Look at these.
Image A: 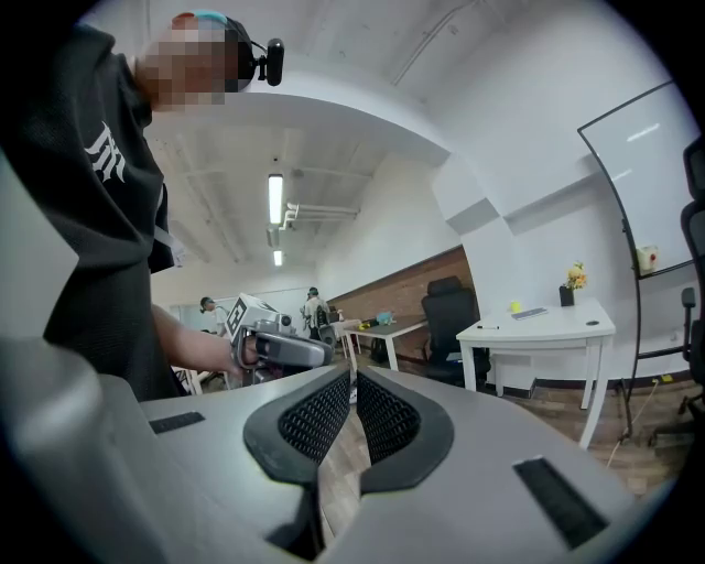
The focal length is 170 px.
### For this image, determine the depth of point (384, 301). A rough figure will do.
It's roughly 2.8 m from the lens.

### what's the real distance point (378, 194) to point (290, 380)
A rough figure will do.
Around 2.7 m.

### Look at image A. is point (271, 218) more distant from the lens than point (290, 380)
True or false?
true

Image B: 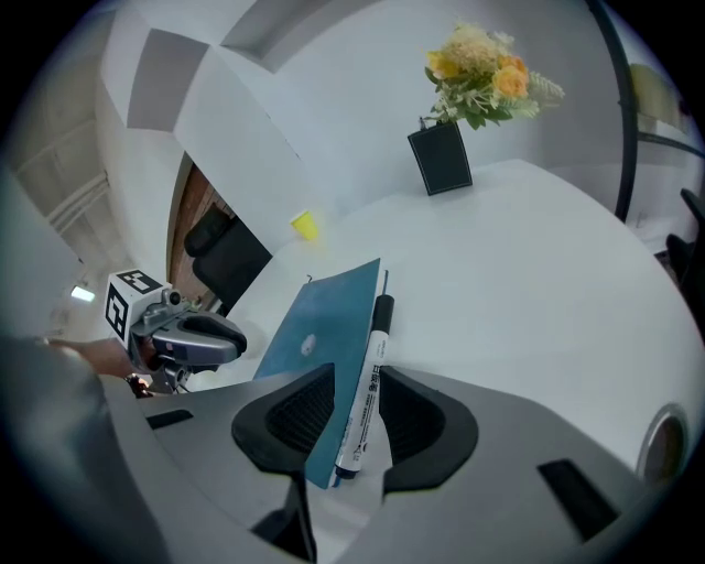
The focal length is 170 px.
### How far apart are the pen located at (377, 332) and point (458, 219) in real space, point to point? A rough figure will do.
approx 0.2 m

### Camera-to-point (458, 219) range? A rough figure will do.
It's about 0.2 m away.

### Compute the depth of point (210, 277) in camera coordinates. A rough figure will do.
I'd say 0.8 m.

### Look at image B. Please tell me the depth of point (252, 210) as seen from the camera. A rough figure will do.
Approximately 0.6 m.

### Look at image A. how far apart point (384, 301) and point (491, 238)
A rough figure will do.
The distance is about 2.0 m.

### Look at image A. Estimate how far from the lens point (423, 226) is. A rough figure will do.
1.8 m from the camera.

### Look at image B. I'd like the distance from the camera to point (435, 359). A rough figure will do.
Close to 0.1 m.

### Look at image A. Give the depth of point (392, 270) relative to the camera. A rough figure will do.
2.4 m, roughly.

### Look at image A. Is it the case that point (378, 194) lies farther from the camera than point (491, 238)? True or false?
true

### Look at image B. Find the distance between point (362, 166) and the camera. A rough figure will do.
0.5 m or so.

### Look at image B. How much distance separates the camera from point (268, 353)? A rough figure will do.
That's 0.2 m.

